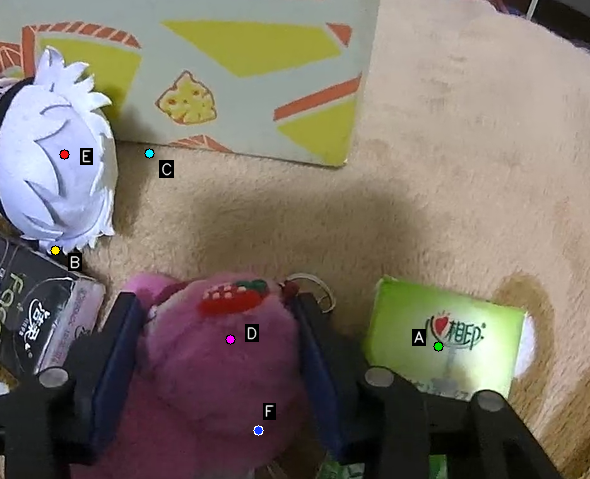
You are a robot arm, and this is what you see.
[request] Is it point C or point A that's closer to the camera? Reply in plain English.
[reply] Point A is nearer.
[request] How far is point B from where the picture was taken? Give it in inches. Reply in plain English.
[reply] I'd say 5.3 inches.
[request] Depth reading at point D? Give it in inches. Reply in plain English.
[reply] I'd estimate 3.6 inches.
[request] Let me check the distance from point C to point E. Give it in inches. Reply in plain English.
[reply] 2.3 inches or so.
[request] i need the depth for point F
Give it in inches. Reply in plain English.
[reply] Roughly 3.9 inches.
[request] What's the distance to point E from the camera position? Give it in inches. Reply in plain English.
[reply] Somewhere near 4.2 inches.
